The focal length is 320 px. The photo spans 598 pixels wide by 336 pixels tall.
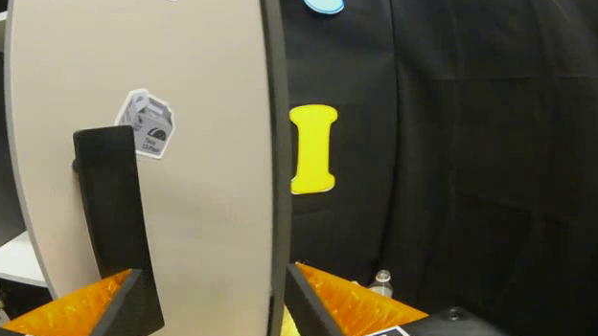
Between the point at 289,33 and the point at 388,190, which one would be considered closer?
the point at 289,33

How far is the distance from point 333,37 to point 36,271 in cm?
110.4

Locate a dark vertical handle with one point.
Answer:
(112, 205)

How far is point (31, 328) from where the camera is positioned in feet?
0.200

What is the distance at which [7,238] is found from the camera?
0.386 meters

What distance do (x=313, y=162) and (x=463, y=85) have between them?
584 millimetres

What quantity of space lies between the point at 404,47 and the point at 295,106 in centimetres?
51.3

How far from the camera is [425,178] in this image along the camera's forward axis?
105.2 cm

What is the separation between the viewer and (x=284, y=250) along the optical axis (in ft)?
1.213

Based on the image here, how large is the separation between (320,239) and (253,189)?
868mm

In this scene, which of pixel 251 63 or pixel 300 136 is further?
pixel 300 136

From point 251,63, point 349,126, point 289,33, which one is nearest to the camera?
point 251,63

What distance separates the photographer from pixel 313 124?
3.346 feet

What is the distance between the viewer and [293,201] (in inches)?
41.60

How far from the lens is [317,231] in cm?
111.9

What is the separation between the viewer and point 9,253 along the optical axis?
1.164 feet

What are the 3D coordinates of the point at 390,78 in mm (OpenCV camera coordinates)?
(364, -360, 1090)

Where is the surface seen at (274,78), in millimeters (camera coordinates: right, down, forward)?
(-23, -107, 316)
